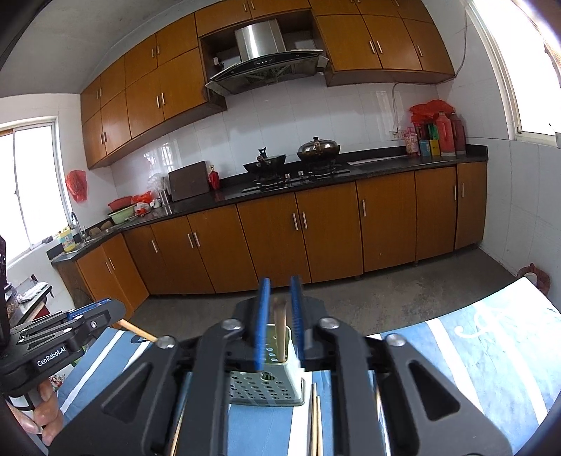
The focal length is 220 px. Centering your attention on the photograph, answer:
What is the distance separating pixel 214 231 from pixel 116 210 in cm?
132.0

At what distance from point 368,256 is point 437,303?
1.928 feet

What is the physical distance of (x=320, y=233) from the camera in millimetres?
1366

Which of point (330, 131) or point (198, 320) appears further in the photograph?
point (330, 131)

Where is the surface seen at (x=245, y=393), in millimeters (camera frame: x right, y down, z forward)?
(-51, 240, 245)

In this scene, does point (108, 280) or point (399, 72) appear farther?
point (108, 280)

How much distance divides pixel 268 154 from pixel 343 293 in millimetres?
1253

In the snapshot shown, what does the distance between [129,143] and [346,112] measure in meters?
1.939

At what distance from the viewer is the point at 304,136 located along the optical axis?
168.9 cm

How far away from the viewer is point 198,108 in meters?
1.380

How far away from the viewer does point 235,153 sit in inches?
70.68

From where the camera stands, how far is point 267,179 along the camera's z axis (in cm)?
152.9

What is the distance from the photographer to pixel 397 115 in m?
1.514

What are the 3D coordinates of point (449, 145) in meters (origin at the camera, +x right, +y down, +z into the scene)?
(1.306, -0.634, 1.199)

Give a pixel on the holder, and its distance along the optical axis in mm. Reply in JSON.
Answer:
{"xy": [267, 379], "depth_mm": 218}

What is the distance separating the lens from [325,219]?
133.1cm

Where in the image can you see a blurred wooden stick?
(281,326)

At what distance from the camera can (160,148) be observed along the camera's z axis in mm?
1844
